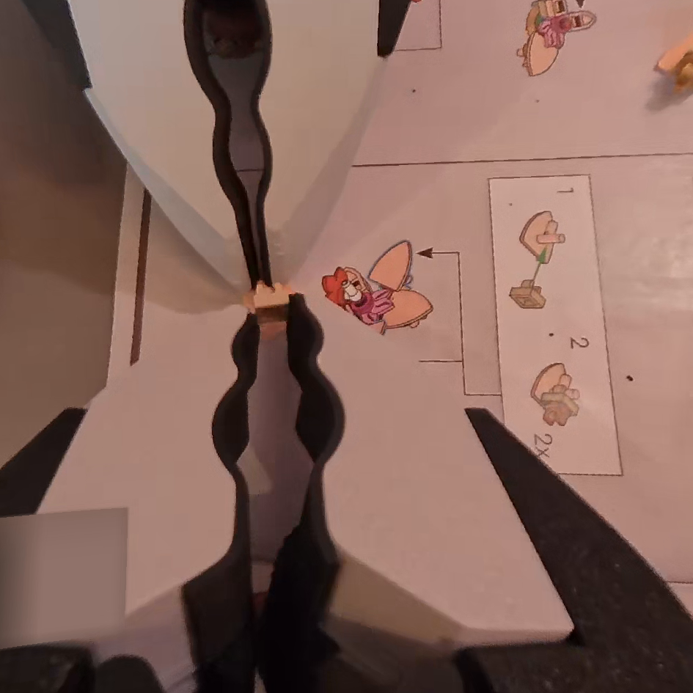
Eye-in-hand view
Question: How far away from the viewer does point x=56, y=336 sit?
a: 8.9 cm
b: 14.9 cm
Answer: b

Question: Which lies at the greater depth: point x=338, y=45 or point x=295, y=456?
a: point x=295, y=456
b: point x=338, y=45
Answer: a

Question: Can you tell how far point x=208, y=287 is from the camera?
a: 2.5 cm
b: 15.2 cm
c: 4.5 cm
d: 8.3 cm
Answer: b

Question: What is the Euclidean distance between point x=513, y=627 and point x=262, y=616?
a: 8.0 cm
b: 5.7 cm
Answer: a

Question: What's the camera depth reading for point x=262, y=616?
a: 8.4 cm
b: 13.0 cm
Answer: b

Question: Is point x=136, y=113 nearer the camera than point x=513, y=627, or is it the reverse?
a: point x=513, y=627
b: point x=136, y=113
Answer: a

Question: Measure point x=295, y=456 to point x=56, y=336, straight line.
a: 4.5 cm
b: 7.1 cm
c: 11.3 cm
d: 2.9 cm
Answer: b

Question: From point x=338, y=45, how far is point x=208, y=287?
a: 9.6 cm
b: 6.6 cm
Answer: b

